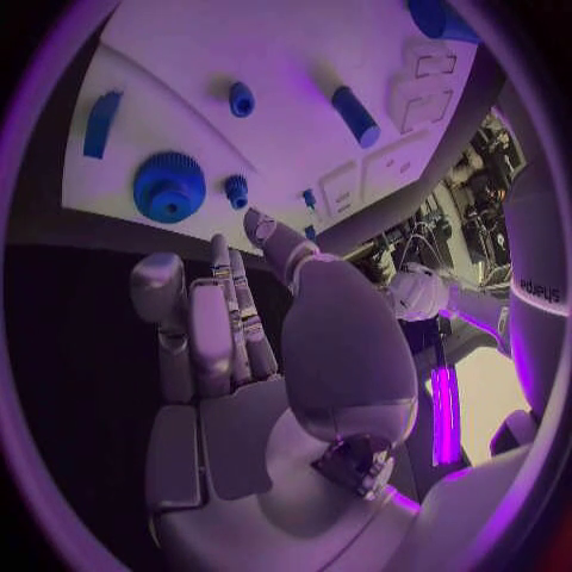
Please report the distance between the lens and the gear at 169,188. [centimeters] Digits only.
9
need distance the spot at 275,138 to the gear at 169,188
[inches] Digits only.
4
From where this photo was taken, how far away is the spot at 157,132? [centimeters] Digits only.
7
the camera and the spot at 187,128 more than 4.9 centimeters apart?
Yes.
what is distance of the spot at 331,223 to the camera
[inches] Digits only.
13
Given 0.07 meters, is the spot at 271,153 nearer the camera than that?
No.
